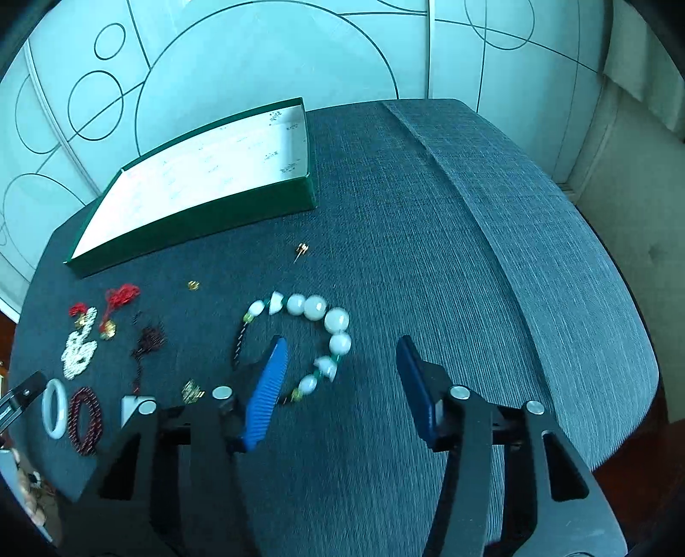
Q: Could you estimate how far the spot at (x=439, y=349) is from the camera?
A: 14.1 cm
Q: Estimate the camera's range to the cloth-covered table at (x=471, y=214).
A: 19.5 cm
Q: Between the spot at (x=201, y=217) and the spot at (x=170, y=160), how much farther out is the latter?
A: 12.9 cm
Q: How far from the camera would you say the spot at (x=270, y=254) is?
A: 19.2 cm
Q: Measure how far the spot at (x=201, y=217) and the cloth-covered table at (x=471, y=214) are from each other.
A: 22.5 cm
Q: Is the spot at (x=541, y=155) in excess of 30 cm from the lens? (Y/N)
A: Y
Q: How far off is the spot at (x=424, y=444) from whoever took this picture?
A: 11.3 cm
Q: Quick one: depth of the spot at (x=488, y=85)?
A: 38.4 cm
